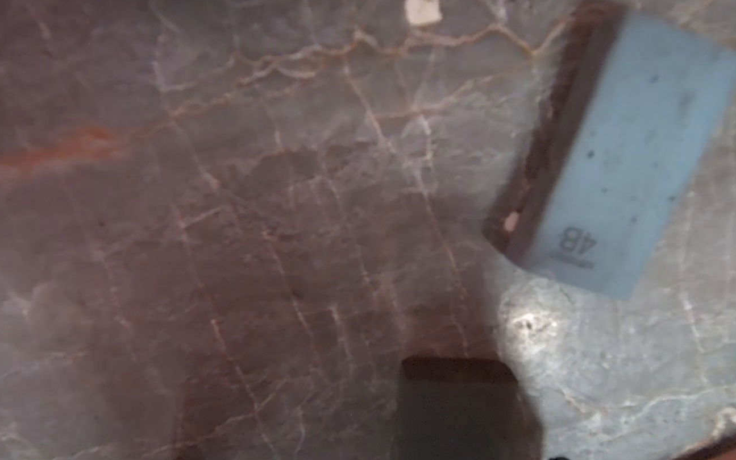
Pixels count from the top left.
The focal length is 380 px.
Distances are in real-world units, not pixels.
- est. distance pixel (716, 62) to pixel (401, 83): 5.4 cm
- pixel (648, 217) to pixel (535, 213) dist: 2.1 cm
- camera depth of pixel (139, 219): 7.8 cm
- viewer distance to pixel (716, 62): 6.8 cm
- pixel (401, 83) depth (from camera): 7.6 cm
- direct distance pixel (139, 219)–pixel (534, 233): 7.9 cm
